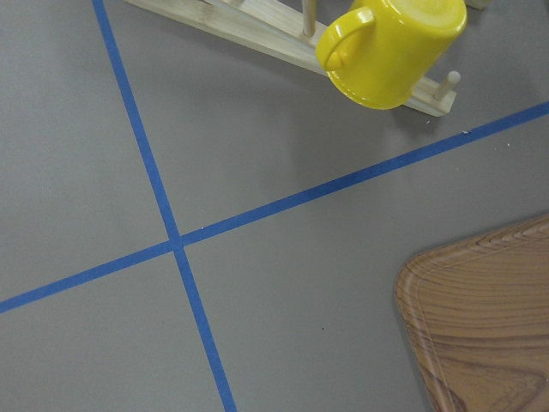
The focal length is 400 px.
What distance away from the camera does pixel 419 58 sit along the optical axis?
24.6 centimetres

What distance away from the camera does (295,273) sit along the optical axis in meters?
0.34

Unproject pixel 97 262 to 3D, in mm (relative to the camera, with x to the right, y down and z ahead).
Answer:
(-160, 49, 360)

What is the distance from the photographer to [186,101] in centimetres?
36.1

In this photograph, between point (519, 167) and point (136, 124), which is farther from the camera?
point (136, 124)

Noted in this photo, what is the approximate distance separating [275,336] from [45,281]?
0.707 feet

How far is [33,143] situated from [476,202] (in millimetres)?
401

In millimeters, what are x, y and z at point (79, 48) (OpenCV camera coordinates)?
(-184, -150, 374)

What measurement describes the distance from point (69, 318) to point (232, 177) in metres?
0.20

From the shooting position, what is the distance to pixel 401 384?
326mm

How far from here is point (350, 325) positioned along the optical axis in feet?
1.09

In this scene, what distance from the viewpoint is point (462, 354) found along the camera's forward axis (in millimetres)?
311

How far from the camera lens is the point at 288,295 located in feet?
1.12

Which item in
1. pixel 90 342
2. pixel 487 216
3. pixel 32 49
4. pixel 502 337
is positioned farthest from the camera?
pixel 32 49

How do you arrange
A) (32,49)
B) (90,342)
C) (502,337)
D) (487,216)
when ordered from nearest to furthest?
(502,337), (487,216), (90,342), (32,49)

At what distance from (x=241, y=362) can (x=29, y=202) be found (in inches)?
9.60

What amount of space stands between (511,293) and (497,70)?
0.607ft

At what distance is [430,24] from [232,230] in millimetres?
215

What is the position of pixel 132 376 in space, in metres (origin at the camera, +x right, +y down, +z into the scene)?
(-0.125, 0.148, 0.350)

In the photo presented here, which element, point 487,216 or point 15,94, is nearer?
point 487,216

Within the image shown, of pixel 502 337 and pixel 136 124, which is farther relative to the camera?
pixel 136 124

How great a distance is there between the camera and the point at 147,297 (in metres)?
0.35

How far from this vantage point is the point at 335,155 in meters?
0.34
